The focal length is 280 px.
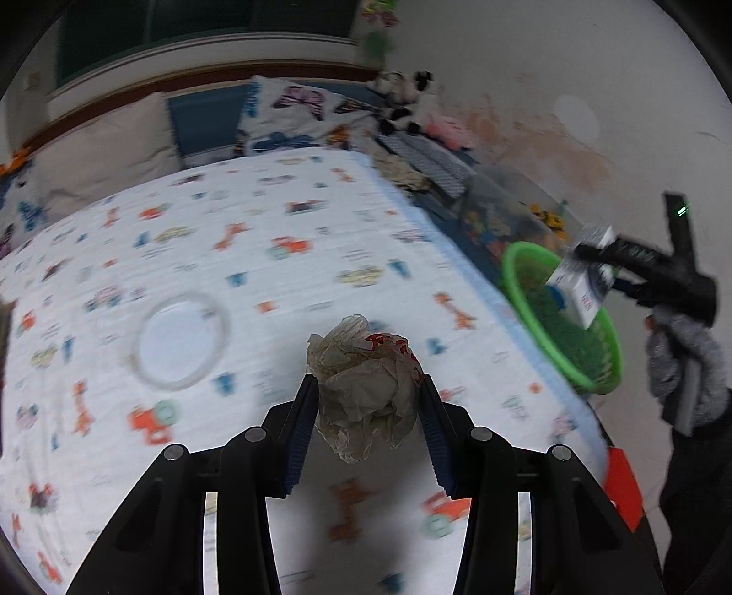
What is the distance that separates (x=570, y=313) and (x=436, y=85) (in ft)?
4.022

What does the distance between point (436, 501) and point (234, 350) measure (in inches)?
7.62

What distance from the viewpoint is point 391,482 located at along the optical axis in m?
0.171

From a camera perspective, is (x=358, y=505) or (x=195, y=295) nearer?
(x=358, y=505)

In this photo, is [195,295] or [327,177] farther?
[327,177]

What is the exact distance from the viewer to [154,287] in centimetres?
22.2

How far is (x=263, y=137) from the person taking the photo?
0.858 meters

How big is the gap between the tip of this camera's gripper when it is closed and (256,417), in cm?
10.0

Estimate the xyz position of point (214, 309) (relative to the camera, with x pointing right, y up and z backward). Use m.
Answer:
(-0.134, 0.002, -0.225)

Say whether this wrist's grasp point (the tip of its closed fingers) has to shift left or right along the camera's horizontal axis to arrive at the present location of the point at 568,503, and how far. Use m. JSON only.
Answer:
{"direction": "right", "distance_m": 0.048}

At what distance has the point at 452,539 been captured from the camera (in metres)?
0.148

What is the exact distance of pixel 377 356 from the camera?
12.4 cm

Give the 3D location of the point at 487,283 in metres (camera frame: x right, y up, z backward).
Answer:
(0.148, 0.034, -0.320)

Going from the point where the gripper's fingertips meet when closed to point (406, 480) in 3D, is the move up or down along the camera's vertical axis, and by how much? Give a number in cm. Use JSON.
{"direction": "down", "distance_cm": 8.6}

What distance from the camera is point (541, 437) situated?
210 mm

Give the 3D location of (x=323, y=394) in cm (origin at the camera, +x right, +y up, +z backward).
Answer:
(-1.8, -3.5, -11.5)

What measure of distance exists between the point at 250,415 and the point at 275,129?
104.8 centimetres

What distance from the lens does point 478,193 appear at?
2.644 ft

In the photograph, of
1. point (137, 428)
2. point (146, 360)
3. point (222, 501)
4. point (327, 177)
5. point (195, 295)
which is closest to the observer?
point (222, 501)

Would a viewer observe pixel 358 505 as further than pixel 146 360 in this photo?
No

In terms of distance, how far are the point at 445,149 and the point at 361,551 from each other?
122.2cm

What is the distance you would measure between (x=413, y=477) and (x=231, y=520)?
167 millimetres

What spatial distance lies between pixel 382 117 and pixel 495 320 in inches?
46.93

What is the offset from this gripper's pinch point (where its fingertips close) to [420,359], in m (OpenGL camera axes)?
(0.048, -0.007, -0.108)

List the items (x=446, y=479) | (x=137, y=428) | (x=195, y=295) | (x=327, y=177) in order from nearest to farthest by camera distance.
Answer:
(x=446, y=479) < (x=137, y=428) < (x=195, y=295) < (x=327, y=177)

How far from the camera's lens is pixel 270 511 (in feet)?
0.467

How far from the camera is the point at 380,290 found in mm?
278
